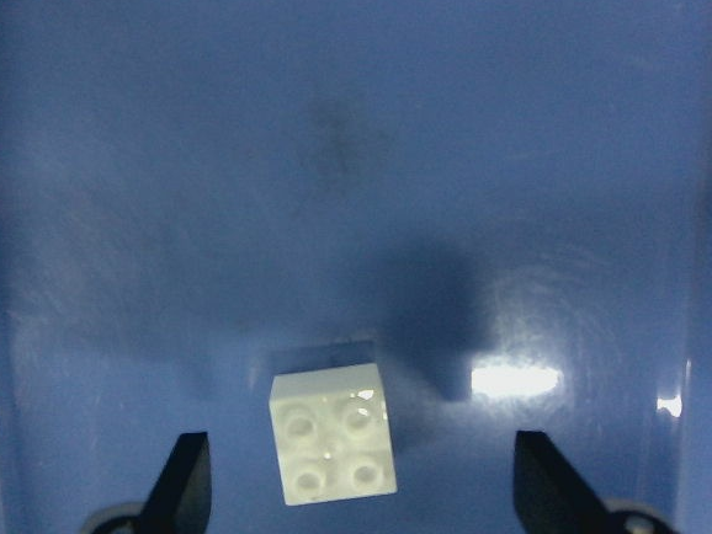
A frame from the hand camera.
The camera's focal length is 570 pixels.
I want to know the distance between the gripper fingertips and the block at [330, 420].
1.2 cm.
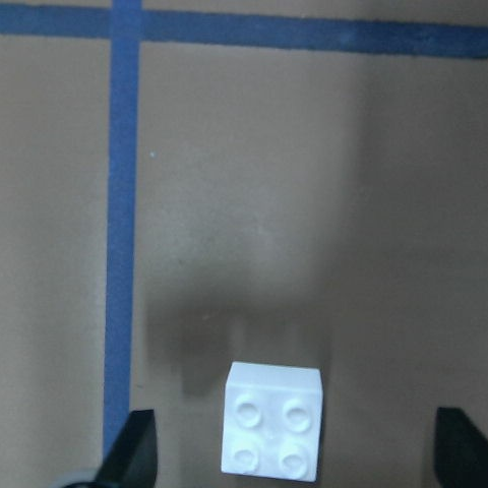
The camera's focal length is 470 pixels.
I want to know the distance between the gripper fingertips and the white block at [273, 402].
1.1 cm.
